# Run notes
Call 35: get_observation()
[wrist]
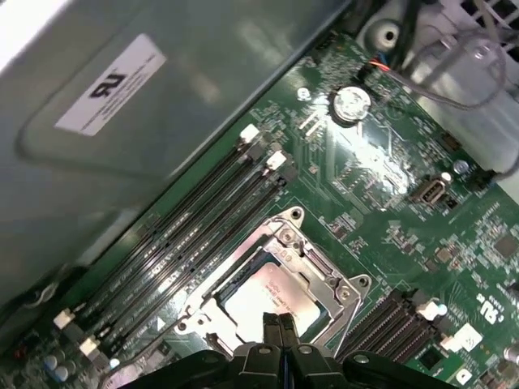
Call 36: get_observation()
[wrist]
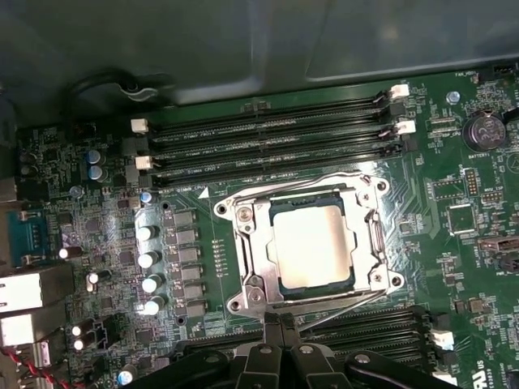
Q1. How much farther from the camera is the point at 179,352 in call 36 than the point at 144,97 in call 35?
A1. 84mm.

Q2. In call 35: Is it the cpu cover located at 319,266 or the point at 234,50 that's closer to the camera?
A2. The point at 234,50.

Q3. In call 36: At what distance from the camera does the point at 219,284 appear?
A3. 184mm.

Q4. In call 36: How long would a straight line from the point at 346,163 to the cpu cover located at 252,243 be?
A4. 71mm.

